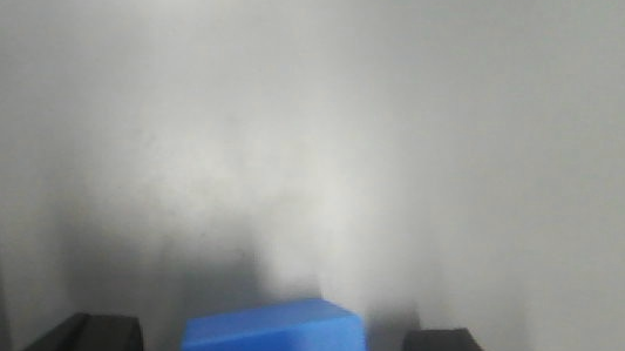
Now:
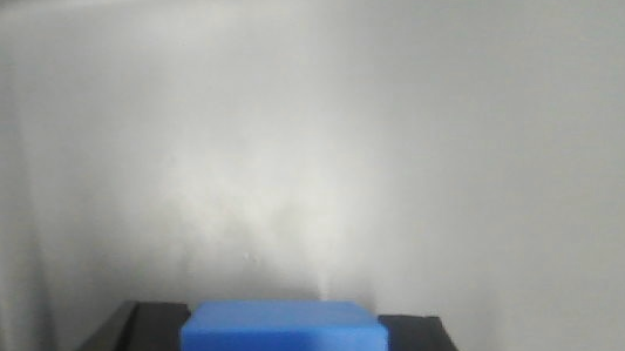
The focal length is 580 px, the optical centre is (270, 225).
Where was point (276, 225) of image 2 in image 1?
[268, 214]
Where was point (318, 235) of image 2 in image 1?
[317, 226]
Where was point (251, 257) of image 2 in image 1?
[239, 250]
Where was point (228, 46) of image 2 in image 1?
[217, 6]
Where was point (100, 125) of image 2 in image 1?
[66, 93]
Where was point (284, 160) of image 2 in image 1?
[279, 139]
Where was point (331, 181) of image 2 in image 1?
[333, 164]
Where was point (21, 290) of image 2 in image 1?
out of view
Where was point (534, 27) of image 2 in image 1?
out of view
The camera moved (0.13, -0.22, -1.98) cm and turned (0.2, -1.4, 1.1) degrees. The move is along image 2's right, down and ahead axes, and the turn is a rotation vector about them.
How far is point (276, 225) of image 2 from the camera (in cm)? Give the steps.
Match in image 1: (268, 214)
Lens distortion: small
With the camera's turn undone = (268, 214) rotated by (-0.2, 1.4, -1.1) degrees = (282, 216)
Disparity in y = 216 − 225 = -9 px, too small to triangulate
Estimated depth ≈ 15.6 cm
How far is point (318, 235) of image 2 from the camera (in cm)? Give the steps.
Match in image 1: (317, 226)
Lens distortion: small
With the camera's turn undone = (317, 226) rotated by (-0.2, 1.4, -1.1) degrees = (331, 227)
Disparity in x = 331 − 318 = 13 px
Pixels from centre = 331 − 270 = 61 px
Depth = (focal length × move right − pixels from centre × move ahead) ÷ disparity = (580 × 0.13 − 61 × (-1.98)) ÷ 13 = (75.4 − (-120.78)) ÷ 13 = 196.18 ÷ 13 = 15.1 cm
